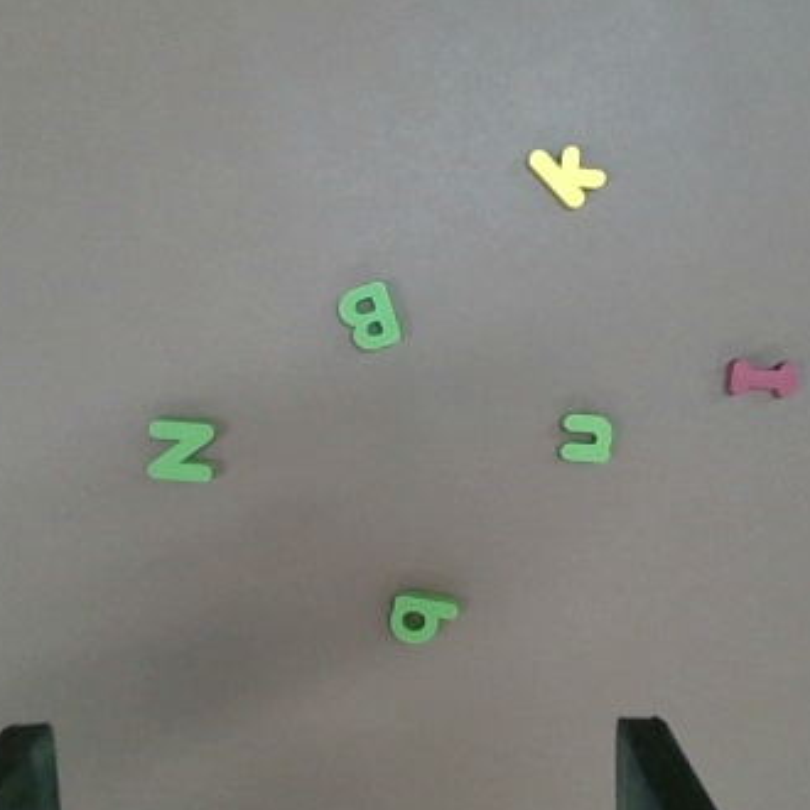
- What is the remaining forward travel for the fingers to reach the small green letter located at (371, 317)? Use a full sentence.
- The remaining forward travel before the fingers are even with the small green letter located at (371, 317) is 0.300 metres.
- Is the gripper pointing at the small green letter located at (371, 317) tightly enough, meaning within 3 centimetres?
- no
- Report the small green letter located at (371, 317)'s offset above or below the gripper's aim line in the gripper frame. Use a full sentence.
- For the arm to point straight at the small green letter located at (371, 317), its up/down shift in the tool frame is 0.060 metres up.
